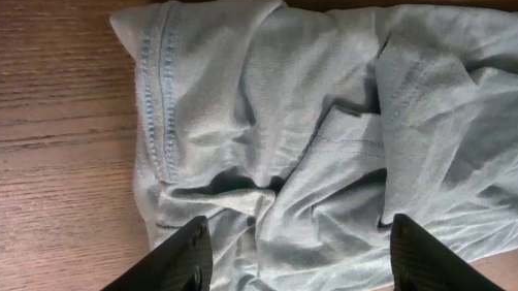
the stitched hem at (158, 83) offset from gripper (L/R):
Left: 5.1 cm
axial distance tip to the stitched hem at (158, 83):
4.1 cm
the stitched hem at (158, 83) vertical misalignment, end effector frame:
Up: 3.0 cm
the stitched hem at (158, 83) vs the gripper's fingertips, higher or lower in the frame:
Higher
